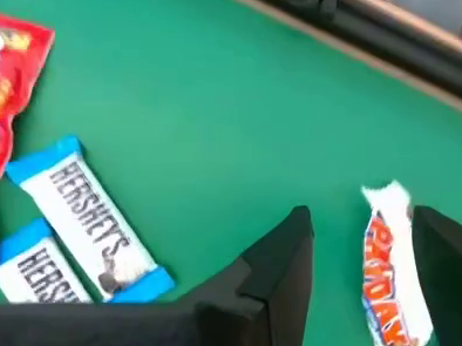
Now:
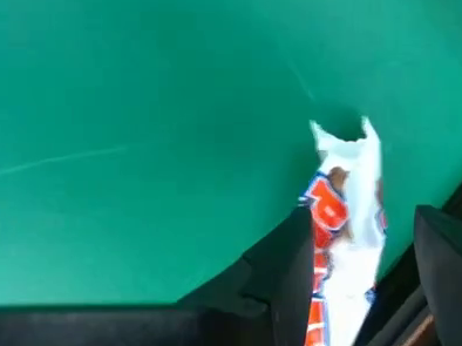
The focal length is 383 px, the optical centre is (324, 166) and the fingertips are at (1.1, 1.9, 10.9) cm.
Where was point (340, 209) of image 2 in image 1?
[389, 231]
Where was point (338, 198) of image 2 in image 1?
[386, 225]
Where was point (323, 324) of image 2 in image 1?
[400, 315]
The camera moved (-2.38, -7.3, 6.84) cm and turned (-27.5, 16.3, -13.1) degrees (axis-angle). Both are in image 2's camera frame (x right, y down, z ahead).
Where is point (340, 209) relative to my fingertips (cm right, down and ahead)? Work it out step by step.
Match in image 1: (389, 231)
Lens distortion: small
With the camera's turn undone = (389, 231) rotated by (27.5, -16.3, 13.1) degrees = (283, 44)
Parallax in y = 44 - 209 = -165 px
Pixels from centre = 44 - 166 = -122 px
Depth = (focal length * move down - pixels from centre * move ahead) / parallax = (383 * (-7.3) - (-122) * 6.84) / (-165) = (-2795.9 - (-834.48)) / (-165) = -1961.42 / (-165) = 11.9 cm
Right of the camera = (x - centre x) * depth / focal length = (340 - 324) * 11.9 / 383 = 0.5 cm
Down from the camera = (y - centre y) * depth / focal length = (209 - 166) * 11.9 / 383 = 1.3 cm
From the fingertips = (right, down, depth) - fingertips = (0.5, 1.3, 11.9) - (1.1, 1.9, 10.9) = (-0.6, -0.6, 1.0) cm
Would closing now pinch that exact spot? maybe
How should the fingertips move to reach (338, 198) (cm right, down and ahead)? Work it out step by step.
Match in image 1: (386, 225)
Lens distortion: small
With the camera's turn undone = (386, 225) rotated by (27.5, -16.3, 13.1) degrees = (282, 37)
Parallax in y = 37 - 198 = -161 px
Pixels from centre = 37 - 166 = -129 px
Depth = (focal length * move down - pixels from centre * move ahead) / parallax = (383 * (-7.3) - (-129) * 6.84) / (-161) = (-2795.9 - (-882.36)) / (-161) = -1913.54 / (-161) = 11.9 cm
Right of the camera = (x - centre x) * depth / focal length = (338 - 324) * 11.9 / 383 = 0.4 cm
Down from the camera = (y - centre y) * depth / focal length = (198 - 166) * 11.9 / 383 = 1.0 cm
From the fingertips = (right, down, depth) - fingertips = (0.4, 1.0, 11.9) - (1.1, 1.9, 10.9) = (-0.7, -0.9, 1.0) cm
Would closing now pinch that exact spot? maybe
